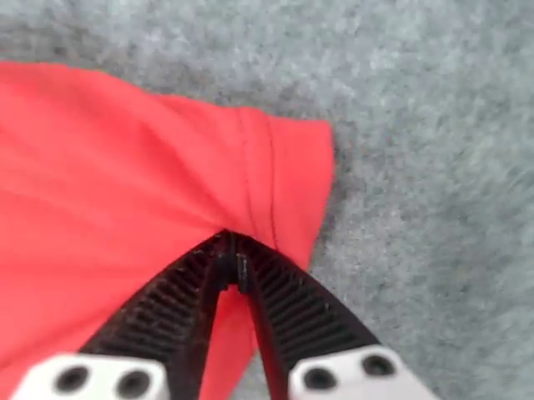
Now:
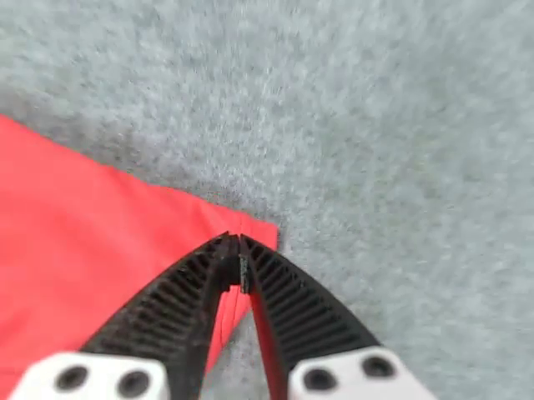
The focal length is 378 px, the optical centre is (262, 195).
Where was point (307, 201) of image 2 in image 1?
[442, 127]
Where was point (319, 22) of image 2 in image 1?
out of view
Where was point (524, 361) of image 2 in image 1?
out of view
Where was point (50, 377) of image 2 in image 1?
on the gripper
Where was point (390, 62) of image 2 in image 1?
out of view
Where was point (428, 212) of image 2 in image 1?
out of view
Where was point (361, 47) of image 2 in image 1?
out of view
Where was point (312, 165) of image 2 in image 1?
[461, 49]
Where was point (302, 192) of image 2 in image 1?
[433, 108]
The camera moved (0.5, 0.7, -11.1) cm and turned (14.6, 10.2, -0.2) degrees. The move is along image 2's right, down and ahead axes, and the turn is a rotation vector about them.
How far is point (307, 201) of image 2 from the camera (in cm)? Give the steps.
Match in image 1: (442, 127)
Lens distortion: small
Without the rotation = (442, 127) rotated by (-14.6, -10.2, 0.2) degrees = (363, 226)
Disparity in x = 363 - 307 = 56 px
Pixels from centre = 363 - 262 = 101 px
Depth = (focal length * move right - pixels from centre * move ahead) / disparity = (378 * 0.5 - 101 * (-11.1)) / 56 = (189 - (-1121.1)) / 56 = 1310.1 / 56 = 23.4 cm
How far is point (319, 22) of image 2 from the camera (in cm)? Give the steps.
Match in image 1: out of view, so can't triangulate
Depth ≈ 23.4 cm
